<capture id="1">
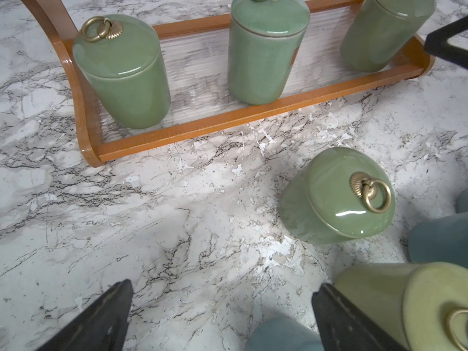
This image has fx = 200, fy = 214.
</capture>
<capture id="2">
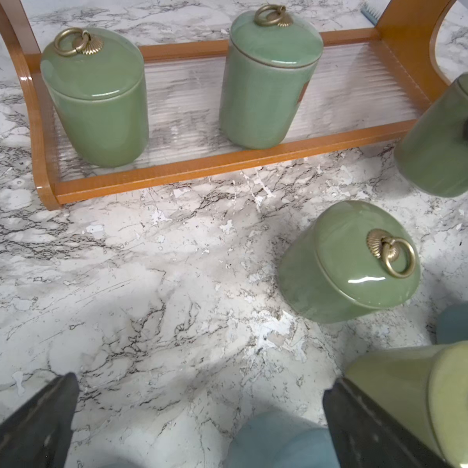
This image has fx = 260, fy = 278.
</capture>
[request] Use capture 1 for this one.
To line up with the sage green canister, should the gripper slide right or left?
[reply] right
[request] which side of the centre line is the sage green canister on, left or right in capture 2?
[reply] right
